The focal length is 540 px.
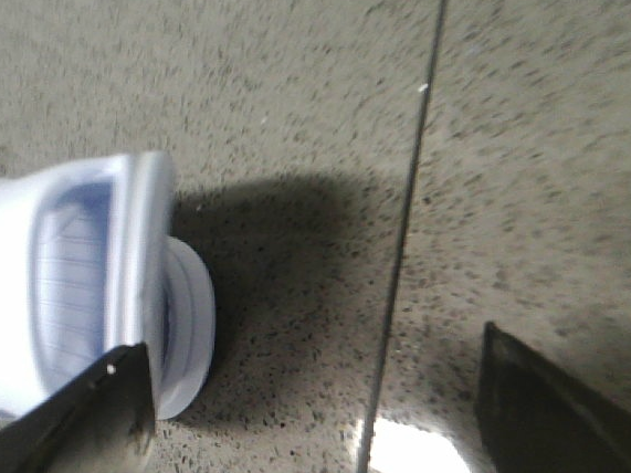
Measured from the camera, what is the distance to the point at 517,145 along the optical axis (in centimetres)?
18.1

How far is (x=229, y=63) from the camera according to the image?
27.6cm

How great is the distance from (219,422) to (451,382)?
99 millimetres

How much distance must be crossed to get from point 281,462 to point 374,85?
150 millimetres

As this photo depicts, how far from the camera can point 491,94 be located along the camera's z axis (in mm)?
191

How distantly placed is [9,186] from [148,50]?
0.593ft

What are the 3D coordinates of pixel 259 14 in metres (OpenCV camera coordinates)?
(-0.028, -0.111, 0.272)

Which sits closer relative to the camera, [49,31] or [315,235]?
[315,235]

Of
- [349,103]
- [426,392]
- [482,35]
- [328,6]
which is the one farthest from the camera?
[328,6]

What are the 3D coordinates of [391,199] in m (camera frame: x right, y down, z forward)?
(0.028, -0.014, 0.203)

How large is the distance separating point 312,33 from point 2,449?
21.6 cm

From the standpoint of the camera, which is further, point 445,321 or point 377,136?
point 377,136

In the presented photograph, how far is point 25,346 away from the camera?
0.150 metres

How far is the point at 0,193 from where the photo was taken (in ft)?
0.541

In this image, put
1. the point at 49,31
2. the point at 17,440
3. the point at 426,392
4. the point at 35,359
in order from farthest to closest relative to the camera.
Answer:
the point at 49,31 → the point at 426,392 → the point at 35,359 → the point at 17,440

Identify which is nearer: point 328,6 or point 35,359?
point 35,359

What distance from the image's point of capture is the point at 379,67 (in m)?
0.221

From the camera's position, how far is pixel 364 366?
192 mm

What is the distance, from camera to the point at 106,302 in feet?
0.499

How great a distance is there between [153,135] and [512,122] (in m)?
0.193

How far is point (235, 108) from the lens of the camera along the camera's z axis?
0.265m

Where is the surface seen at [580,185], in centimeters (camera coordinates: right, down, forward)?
(8.0, -1.6, 16.8)

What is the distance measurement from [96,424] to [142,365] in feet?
0.069
